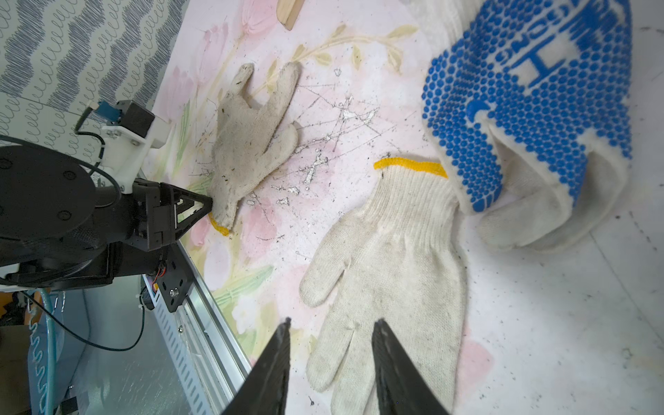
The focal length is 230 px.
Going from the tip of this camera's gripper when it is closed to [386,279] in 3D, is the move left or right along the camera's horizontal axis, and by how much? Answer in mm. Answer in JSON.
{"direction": "right", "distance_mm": 48}

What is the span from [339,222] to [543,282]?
0.145m

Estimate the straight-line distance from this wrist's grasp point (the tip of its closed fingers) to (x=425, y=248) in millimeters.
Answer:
111

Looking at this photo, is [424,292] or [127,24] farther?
[127,24]

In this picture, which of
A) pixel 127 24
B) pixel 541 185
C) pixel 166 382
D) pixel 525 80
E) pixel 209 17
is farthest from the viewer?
pixel 127 24

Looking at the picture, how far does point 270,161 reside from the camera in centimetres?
28.2

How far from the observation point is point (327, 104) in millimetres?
254

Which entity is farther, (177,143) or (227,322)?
(177,143)

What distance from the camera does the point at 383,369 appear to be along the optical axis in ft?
0.260

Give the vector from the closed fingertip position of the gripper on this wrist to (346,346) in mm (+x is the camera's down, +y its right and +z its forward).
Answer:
(69, 15, 113)

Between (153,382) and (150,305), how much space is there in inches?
4.33

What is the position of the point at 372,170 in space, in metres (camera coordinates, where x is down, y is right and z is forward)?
(-0.028, 0.042, 0.219)

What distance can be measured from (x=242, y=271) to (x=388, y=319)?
0.194m

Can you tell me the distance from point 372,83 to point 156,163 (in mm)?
461

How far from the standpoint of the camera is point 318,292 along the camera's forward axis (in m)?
0.229

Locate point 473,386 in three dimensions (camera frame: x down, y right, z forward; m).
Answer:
(0.120, 0.101, 0.162)

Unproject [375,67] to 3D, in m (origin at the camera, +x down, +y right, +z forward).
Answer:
(-0.124, 0.046, 0.228)

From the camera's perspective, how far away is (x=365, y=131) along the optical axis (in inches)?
8.91

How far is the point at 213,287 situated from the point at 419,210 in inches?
11.65

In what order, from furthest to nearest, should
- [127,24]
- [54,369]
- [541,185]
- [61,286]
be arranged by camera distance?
[54,369]
[127,24]
[61,286]
[541,185]

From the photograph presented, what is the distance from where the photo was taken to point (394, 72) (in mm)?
217

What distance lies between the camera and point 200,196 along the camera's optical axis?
0.316 meters

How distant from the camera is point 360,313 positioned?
204mm

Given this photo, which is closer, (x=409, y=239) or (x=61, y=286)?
(x=409, y=239)

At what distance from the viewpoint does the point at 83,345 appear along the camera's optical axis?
532mm

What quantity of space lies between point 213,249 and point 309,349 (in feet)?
0.637

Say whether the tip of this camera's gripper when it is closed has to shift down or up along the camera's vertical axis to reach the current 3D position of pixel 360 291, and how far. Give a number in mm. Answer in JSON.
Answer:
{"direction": "down", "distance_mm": 22}
